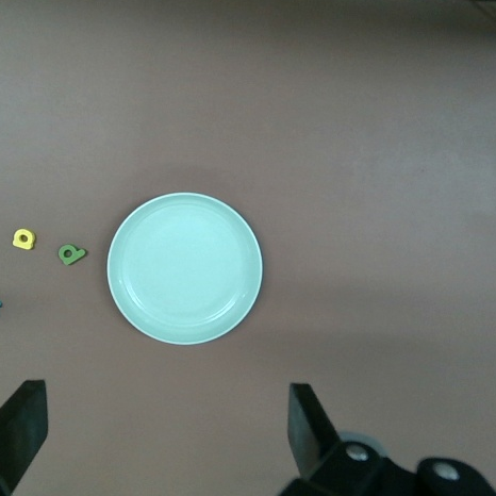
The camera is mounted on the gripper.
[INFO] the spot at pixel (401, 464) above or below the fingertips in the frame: below
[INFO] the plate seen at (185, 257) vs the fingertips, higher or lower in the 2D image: higher
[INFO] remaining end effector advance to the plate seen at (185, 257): 38.8 centimetres
